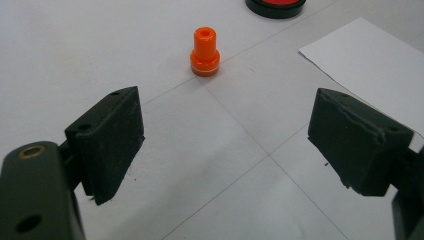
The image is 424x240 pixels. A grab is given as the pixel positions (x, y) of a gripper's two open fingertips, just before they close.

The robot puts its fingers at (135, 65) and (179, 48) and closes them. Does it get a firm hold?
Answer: No

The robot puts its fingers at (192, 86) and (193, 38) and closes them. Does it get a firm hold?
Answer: Yes

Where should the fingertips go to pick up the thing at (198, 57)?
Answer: [[182, 66], [224, 51]]

